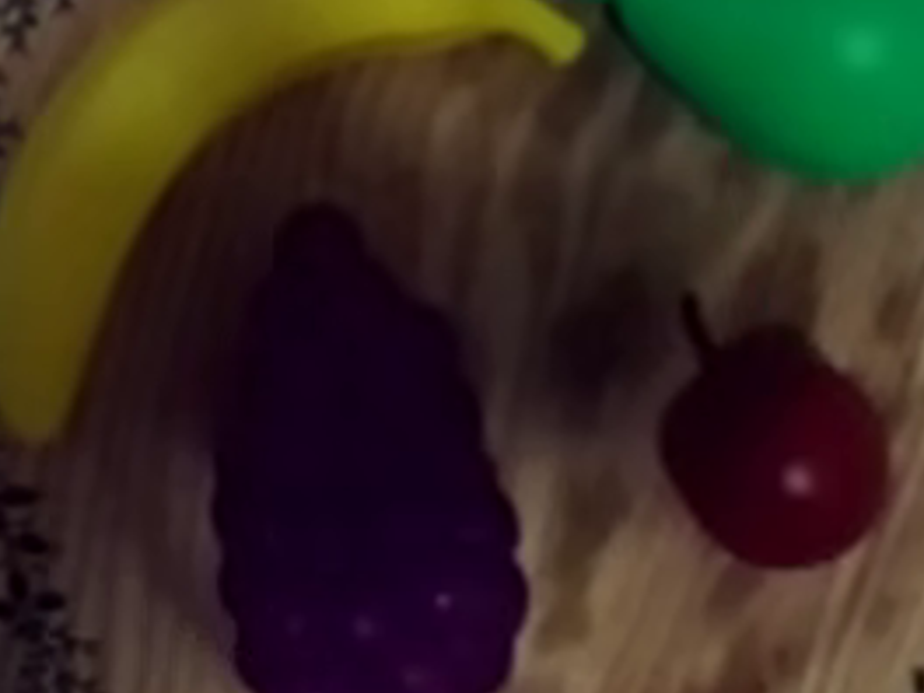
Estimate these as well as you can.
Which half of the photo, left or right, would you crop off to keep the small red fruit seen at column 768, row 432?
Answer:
Left.
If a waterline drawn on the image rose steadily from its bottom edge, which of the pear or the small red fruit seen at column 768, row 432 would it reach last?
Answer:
The pear.
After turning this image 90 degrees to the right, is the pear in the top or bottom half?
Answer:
Bottom.
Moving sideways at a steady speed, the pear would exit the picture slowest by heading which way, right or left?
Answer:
Left.
